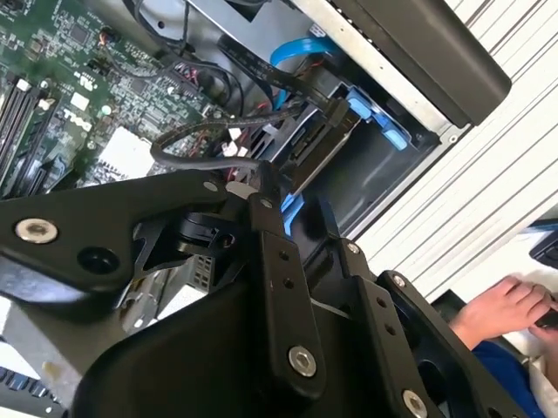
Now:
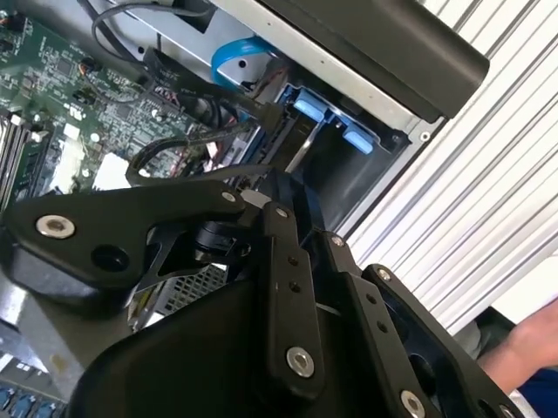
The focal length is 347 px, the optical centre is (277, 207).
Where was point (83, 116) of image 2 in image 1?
[94, 86]
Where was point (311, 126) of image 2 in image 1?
[354, 121]
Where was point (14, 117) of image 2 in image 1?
[21, 81]
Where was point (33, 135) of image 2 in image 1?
[41, 102]
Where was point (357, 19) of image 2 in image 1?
[417, 35]
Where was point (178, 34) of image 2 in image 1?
[226, 20]
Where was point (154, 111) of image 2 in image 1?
[171, 89]
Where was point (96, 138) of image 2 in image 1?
[107, 111]
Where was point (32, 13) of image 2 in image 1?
out of view
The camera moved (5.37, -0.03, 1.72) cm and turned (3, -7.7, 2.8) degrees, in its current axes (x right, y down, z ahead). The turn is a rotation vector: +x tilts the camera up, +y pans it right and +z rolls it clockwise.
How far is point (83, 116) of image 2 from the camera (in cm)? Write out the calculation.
Match in image 1: (94, 86)
Lens distortion: small
Without the rotation = (94, 86) rotated by (-3, 7.7, -2.8) degrees = (148, 120)
Shift in x = 148 - 83 = 65 px
Pixels from centre = 148 - 277 = -129 px
Depth = (focal length * move right - pixels from centre * move ahead) / shift = (347 * 5.37 - (-129) * 1.72) / 65 = (1863.39 - (-221.88)) / 65 = 2085.27 / 65 = 32.1 cm
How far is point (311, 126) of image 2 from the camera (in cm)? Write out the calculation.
Match in image 1: (354, 121)
Lens distortion: small
Without the rotation = (354, 121) rotated by (-3, 7.7, -2.8) degrees = (399, 132)
Shift in x = 399 - 311 = 88 px
Pixels from centre = 399 - 277 = 122 px
Depth = (focal length * move right - pixels from centre * move ahead) / shift = (347 * 5.37 - 122 * 1.72) / 88 = (1863.39 - 209.84) / 88 = 1653.55 / 88 = 18.8 cm
